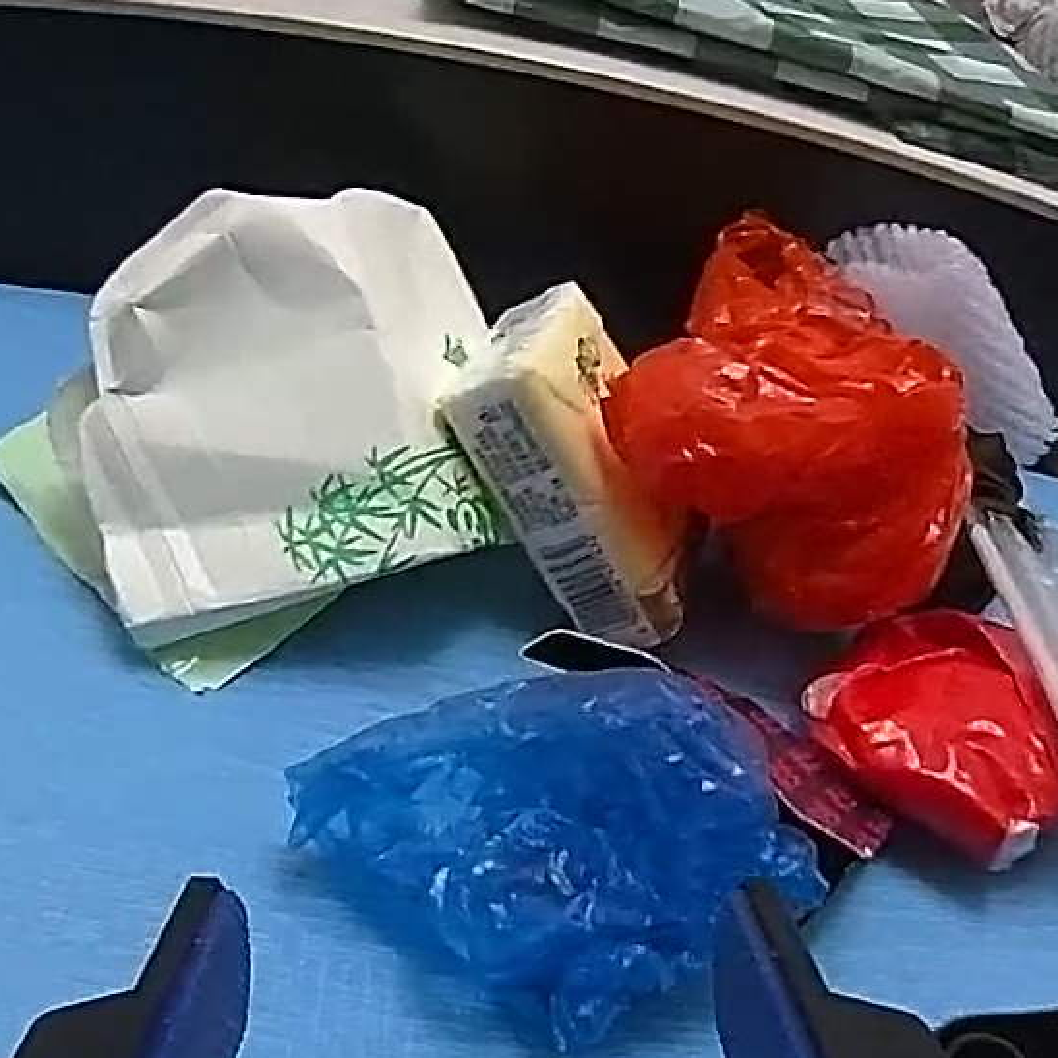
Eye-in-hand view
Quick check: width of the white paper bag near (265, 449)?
~9.6 cm.
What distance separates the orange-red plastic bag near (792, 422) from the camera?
~24.0 cm.
